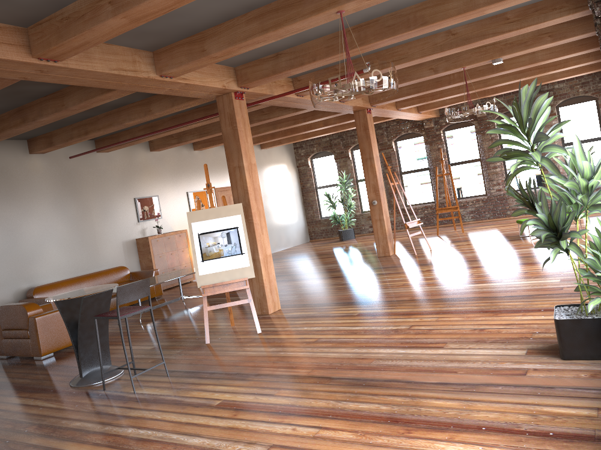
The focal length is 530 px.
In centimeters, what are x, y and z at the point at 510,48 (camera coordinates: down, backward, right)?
(-268, -797, 319)

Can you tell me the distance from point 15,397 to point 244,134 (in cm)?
409

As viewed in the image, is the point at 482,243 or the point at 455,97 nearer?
the point at 482,243

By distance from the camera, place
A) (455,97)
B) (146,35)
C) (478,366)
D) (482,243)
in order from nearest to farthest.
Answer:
1. (478,366)
2. (146,35)
3. (482,243)
4. (455,97)

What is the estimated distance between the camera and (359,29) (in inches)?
240

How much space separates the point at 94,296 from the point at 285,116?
5976 mm

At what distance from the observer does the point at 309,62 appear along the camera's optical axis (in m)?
6.49

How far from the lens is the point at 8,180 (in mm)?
9359

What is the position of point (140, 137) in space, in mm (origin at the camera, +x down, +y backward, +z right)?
(-1546, -9334, -2830)

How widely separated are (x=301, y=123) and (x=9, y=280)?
6.51 m

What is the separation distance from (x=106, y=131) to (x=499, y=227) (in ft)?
29.7

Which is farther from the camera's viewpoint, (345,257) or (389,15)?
(345,257)

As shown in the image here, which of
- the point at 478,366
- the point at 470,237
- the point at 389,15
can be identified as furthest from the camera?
the point at 470,237

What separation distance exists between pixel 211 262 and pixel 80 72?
260cm

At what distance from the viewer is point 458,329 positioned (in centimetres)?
521

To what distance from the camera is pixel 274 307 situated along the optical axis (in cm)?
744

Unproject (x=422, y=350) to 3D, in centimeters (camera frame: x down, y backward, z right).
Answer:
(111, -476, 107)

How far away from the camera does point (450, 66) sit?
8.46 meters

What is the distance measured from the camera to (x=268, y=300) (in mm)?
7336

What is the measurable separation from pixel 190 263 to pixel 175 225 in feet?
3.36

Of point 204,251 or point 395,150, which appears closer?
point 204,251

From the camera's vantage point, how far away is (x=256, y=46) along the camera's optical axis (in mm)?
5396

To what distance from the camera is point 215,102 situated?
917cm
